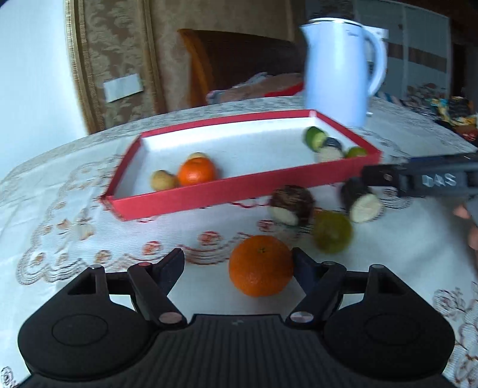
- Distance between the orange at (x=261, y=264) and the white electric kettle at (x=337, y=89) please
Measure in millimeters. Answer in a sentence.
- As the crow flies, the orange at (x=261, y=264) to the white electric kettle at (x=337, y=89) is 403 mm.
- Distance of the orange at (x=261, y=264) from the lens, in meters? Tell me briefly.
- The depth of the orange at (x=261, y=264) is 0.121 m.
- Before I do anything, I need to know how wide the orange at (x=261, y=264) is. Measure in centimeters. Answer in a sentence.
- A grasp on the orange at (x=261, y=264) requires a jaw opening of about 3.8 cm.
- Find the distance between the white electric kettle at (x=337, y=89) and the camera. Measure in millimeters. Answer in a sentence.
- The distance from the camera to the white electric kettle at (x=337, y=89) is 374 mm.
